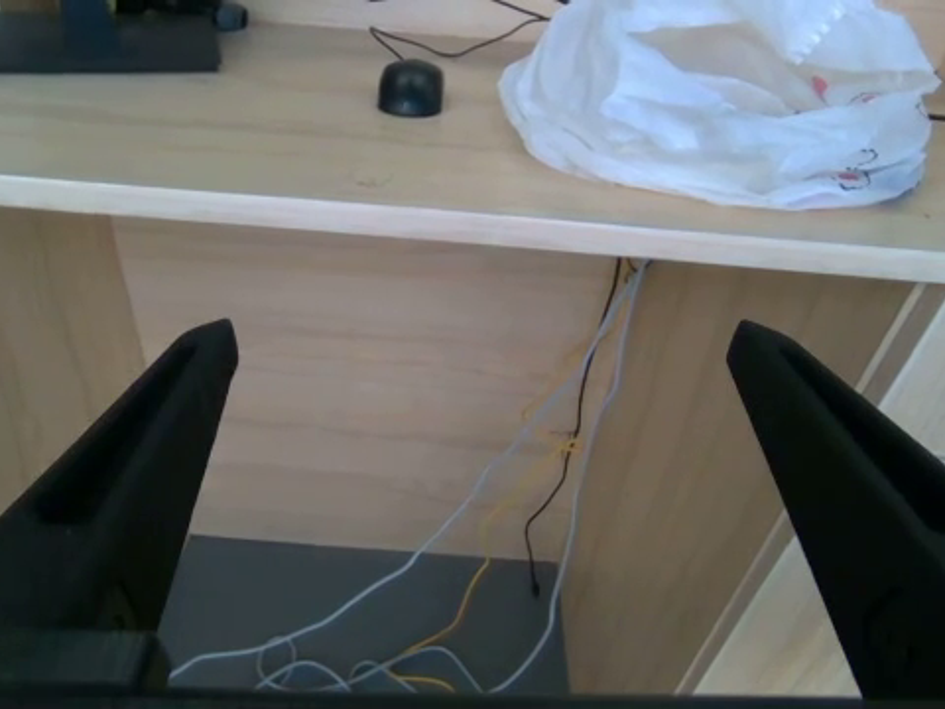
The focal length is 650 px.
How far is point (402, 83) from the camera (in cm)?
49.2
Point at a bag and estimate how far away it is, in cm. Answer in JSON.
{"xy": [806, 136], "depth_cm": 34.3}
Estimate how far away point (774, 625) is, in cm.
57.0
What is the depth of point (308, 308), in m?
0.954
